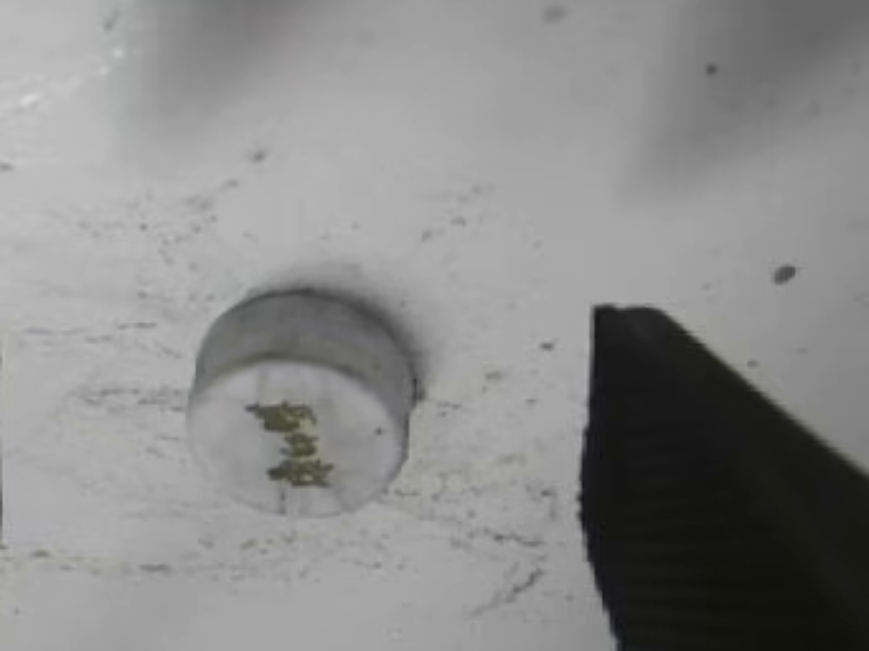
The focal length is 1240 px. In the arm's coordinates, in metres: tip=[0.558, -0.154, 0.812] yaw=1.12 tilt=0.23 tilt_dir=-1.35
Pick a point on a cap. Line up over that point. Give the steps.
Cap: at (301, 395)
Going straight down, the gripper lands at: (343, 196)
Gap right in the image ≈ -0.003 m
Gap up in the image ≈ -0.023 m
Image right, in the arm's axes = (cos(yaw), sin(yaw)) = (cos(1.12), sin(1.12)) = (0.436, 0.900)
Image up, in the arm's axes = (-sin(yaw), cos(yaw)) = (-0.900, 0.436)
Move = gap right × image right + gap up × image up = -0.003 × (0.436, 0.900) + (-0.023) × (-0.900, 0.436) = (0.019, -0.013) m
New position = tip + move = (0.558, -0.154) + (0.019, -0.013) = (0.577, -0.167) m
Distance to move = √(0.019² + (-0.013)²) = 0.023 m
Already lined up (within 0.02 m)? 0.023 ≥ 0.02, so no
